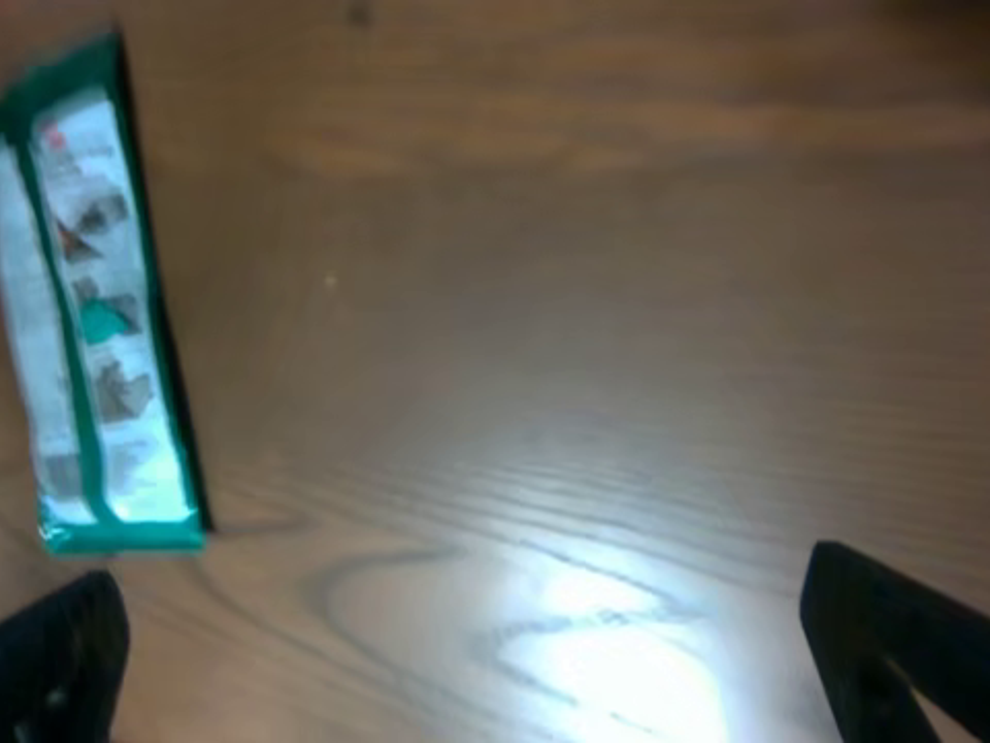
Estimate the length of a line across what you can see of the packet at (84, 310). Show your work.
Actual size ≈ 29.6 cm
Edge pixels: (41, 67), (127, 550)
Apparent size = √((127 - 41)² + (550 - 67)²) = 491 px
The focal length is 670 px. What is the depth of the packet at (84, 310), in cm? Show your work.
Distance from the camera = focal length × actual size / apparent size = 670 × 29.6 / 491 = 40.4 cm
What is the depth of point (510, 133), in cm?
28.8
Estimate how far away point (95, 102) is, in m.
0.371
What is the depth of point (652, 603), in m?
0.283
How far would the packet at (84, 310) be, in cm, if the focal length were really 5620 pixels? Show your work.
Distance from the camera = focal length × actual size / apparent size = 5620 × 29.6 / 491 = 338.8 cm
